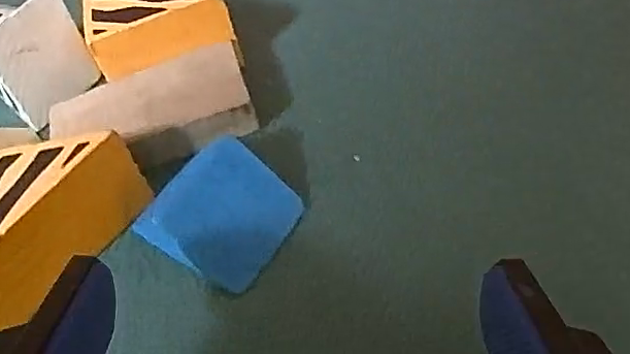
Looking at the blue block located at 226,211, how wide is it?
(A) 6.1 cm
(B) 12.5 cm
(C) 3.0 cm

C

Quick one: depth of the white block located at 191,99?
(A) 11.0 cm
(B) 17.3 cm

B

